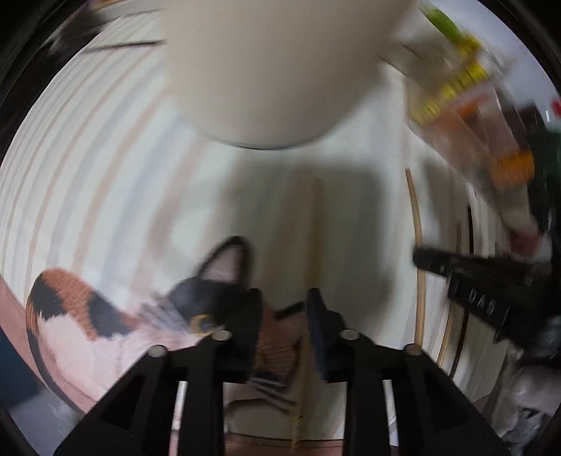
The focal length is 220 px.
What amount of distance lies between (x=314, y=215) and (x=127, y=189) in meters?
0.188

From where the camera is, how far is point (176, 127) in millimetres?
180

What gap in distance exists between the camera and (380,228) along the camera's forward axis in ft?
0.648

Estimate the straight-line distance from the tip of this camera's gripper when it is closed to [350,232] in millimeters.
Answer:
96

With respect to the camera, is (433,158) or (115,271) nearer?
(115,271)

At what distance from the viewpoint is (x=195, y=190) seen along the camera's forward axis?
178 mm

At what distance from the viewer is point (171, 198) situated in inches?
6.83

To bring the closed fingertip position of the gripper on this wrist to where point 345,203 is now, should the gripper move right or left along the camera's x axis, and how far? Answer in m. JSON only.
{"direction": "right", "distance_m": 0.059}

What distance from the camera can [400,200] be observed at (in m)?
0.209

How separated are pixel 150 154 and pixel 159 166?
0.81 inches

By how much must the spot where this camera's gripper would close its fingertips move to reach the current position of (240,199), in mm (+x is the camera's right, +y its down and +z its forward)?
(-39, -71, 53)

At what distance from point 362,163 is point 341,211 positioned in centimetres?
6.4

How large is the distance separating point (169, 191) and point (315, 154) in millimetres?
146

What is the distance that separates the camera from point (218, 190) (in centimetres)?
18.1

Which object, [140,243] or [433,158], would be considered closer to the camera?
[140,243]

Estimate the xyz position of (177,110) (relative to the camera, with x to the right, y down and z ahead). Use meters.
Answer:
(-0.120, -0.145, 0.181)

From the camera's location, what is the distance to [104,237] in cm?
15.4

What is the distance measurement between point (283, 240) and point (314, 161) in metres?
0.084

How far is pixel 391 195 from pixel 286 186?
0.117 metres

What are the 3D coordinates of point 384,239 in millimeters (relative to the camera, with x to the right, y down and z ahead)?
(101, -1, 197)

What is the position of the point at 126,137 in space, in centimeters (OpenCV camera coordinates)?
(-17.7, -11.6, 16.7)

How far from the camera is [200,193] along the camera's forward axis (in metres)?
0.179

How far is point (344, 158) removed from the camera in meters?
0.201
